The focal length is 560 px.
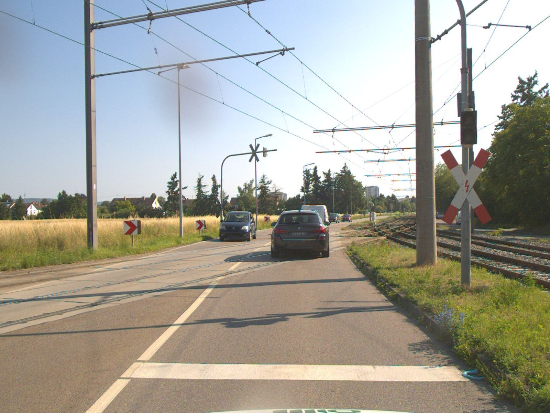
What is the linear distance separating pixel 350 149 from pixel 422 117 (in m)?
28.2

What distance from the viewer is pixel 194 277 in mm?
12194

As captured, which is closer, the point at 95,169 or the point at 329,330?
the point at 329,330

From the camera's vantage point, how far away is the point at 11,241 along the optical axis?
54.8 feet

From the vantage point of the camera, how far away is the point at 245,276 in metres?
12.2

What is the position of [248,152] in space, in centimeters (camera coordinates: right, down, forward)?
(-184, -358, 3889)

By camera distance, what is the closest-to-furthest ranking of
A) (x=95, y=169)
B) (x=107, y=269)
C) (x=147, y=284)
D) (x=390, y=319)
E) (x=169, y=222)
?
(x=390, y=319)
(x=147, y=284)
(x=107, y=269)
(x=95, y=169)
(x=169, y=222)

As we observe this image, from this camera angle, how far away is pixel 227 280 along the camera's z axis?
37.6 ft

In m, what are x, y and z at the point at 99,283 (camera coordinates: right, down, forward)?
(-3.56, 1.49, 11.31)

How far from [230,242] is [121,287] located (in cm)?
1656

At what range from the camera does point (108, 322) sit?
23.7ft

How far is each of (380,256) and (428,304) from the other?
7228 mm

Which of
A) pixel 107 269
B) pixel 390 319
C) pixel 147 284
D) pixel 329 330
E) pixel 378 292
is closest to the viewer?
pixel 329 330

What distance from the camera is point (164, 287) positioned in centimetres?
1045

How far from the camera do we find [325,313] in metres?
7.95

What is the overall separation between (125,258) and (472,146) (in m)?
28.7

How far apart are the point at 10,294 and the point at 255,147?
29709 mm

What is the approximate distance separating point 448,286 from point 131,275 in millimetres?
7270

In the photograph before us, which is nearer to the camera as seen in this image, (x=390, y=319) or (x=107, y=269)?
(x=390, y=319)

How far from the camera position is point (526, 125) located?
43385 mm

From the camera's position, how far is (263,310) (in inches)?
327

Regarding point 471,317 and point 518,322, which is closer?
point 518,322

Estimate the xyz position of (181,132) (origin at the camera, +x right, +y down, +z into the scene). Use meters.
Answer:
(-4.90, -3.68, 29.21)
